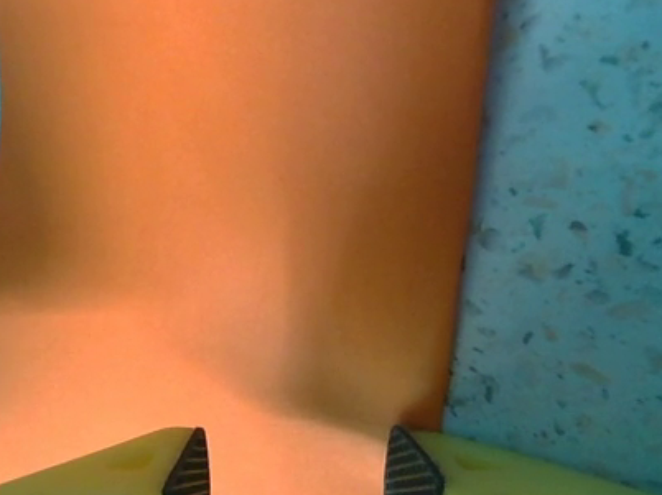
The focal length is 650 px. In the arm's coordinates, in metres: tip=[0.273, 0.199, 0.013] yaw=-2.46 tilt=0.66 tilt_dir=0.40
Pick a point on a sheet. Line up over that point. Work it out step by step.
Sheet: at (242, 115)
Spot straight below the gripper: (328, 438)
Error right in the picture ~ -0.013 m
Error up in the picture ~ 0.048 m
Picture right, in the arm's axes = (cos(yaw), sin(yaw)) = (cos(-2.46), sin(-2.46)) = (-0.777, -0.630)
Picture up, in the arm's axes = (-sin(yaw), cos(yaw)) = (0.630, -0.777)
Move = error right * picture right + error up * picture up = -0.013 * (-0.777, -0.630) + 0.048 * (0.630, -0.777) = (0.040, -0.029) m
New position = tip + move = (0.273, 0.199) + (0.040, -0.029) = (0.313, 0.170) m
Length of the move = sqrt(0.040**2 + (-0.029)**2) = 0.049 m
Lined up before moving (within 0.02 m)? 0.049 >= 0.02, so no
